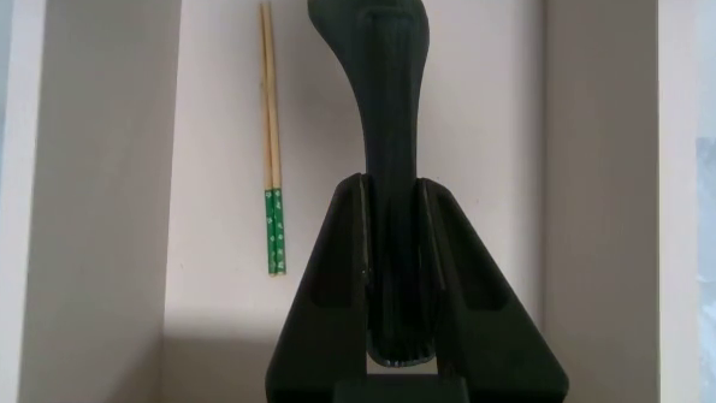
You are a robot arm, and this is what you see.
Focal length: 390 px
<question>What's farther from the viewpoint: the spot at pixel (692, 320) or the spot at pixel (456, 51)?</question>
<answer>the spot at pixel (456, 51)</answer>
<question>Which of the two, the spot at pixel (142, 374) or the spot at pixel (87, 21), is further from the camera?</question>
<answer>the spot at pixel (142, 374)</answer>
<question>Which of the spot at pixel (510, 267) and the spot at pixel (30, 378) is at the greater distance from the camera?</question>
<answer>the spot at pixel (510, 267)</answer>
